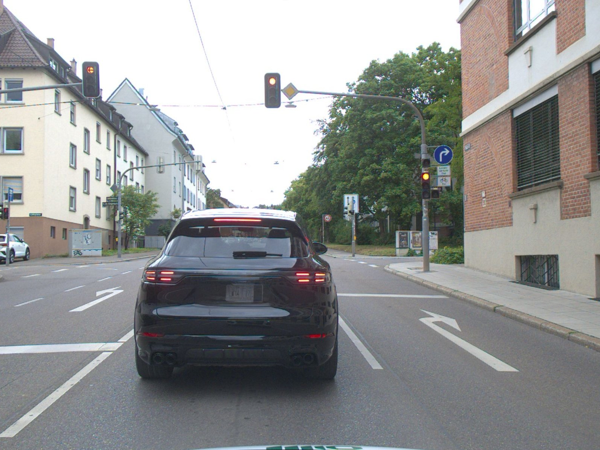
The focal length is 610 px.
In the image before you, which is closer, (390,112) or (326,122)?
(390,112)

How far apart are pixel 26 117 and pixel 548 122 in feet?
105

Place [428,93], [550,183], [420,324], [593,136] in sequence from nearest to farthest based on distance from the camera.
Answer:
1. [420,324]
2. [593,136]
3. [550,183]
4. [428,93]

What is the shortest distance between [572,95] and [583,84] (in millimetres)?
482

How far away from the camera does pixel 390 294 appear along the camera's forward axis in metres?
14.0

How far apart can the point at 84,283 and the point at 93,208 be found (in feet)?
102

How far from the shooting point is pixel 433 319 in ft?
33.8

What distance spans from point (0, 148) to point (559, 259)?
120 feet

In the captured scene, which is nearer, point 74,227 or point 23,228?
point 23,228

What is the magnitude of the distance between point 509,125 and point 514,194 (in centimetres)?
190

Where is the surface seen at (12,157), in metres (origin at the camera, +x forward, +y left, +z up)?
(36.39, 17.49, 3.94)

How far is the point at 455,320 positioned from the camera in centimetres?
1027

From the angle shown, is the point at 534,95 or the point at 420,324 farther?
the point at 534,95

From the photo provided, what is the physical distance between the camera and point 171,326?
5.18 m

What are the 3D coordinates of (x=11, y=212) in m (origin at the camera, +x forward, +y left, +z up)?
(29.97, 14.49, 0.59)

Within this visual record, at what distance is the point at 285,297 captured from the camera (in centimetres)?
530

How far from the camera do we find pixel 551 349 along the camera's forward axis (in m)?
7.99

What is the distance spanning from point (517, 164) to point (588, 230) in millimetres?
4088

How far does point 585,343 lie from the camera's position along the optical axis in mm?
8394

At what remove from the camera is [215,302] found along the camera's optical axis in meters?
5.28

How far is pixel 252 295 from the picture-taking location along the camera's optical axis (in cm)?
533

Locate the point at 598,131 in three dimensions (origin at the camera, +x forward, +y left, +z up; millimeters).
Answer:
(12404, -6022, 1803)

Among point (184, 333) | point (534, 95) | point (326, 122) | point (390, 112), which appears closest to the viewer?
point (184, 333)
